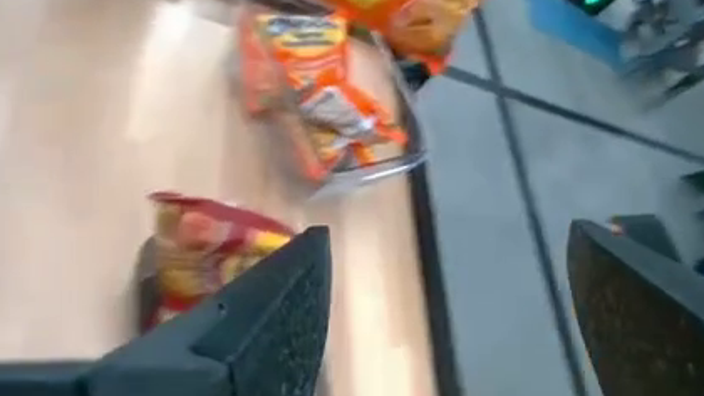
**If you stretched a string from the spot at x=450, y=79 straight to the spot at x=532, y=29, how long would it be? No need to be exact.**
0.9 m.

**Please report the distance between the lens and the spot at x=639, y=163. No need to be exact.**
2.8 m.

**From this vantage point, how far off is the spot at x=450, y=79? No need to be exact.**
2.3 m.

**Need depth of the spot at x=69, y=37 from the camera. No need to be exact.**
0.6 m.

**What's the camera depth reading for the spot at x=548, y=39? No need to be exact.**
2.9 m.

